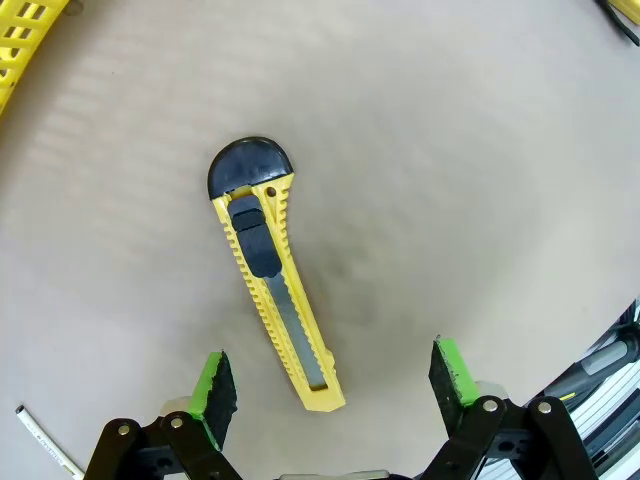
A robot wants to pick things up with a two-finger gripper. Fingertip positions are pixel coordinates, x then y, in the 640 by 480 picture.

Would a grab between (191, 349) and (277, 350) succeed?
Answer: No

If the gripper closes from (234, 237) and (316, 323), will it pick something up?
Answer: No

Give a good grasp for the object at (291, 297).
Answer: [[223, 312], [337, 253]]

